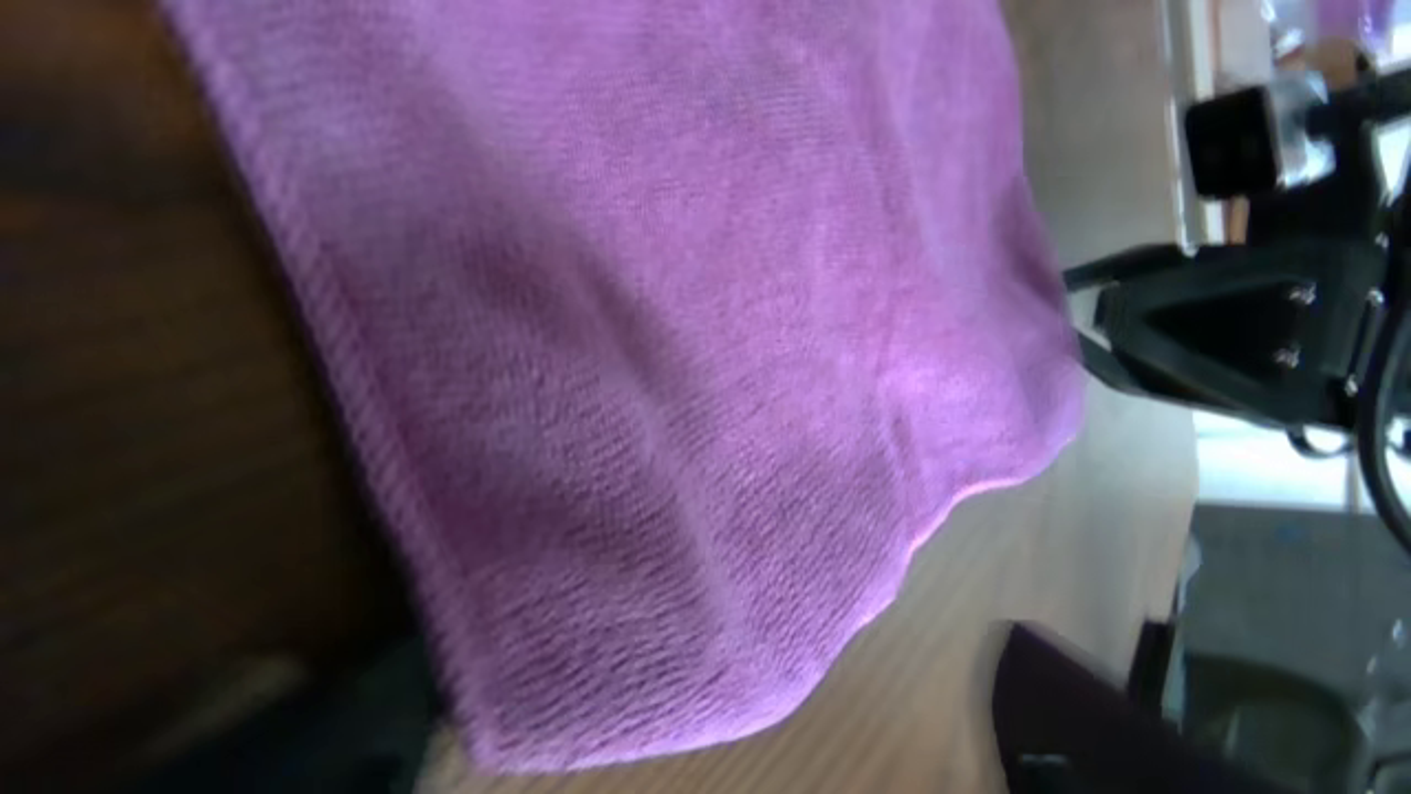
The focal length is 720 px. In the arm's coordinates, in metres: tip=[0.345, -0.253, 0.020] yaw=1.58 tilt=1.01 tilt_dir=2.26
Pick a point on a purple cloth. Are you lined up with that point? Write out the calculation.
Purple cloth: at (653, 221)
Going straight down, the gripper lands at: (637, 637)
Offset right in the image ≈ 0.016 m
Offset up in the image ≈ 0.069 m
Image right, in the arm's axes = (cos(yaw), sin(yaw)) = (cos(1.58), sin(1.58)) = (-0.009, 1.000)
Image up, in the arm's axes = (-sin(yaw), cos(yaw)) = (-1.000, -0.009)
Move = offset right × image right + offset up × image up = 0.016 × (-0.009, 1.000) + 0.069 × (-1.000, -0.009) = (-0.069, 0.015) m
Goal = tip + move = (0.345, -0.253) + (-0.069, 0.015) = (0.276, -0.238) m
Length of the move = √((-0.069)² + 0.015²) = 0.071 m
Lined up (within 0.02 m)? 0.071 ≥ 0.02, so no
